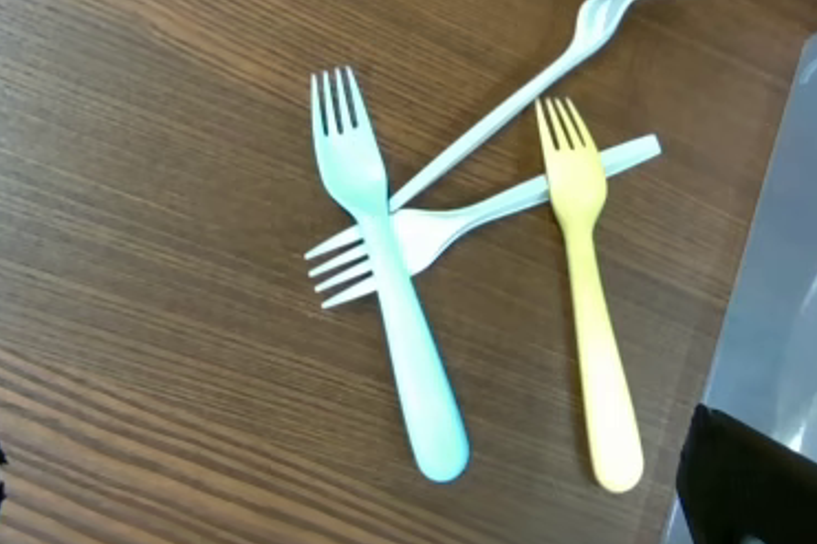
Does the white fork at 426,230 need to move down or up in the image so that it reaches the yellow fork at 569,146?
[A] down
[B] up
Answer: B
The white fork at 426,230 stays put; if you carried the yellow fork at 569,146 there, would you move it right or left across the image?
[A] left
[B] right
Answer: A
Does pushing the gripper 5.6 in ahead make its fingertips undershoot the yellow fork at 569,146?
[A] Yes
[B] No
Answer: A
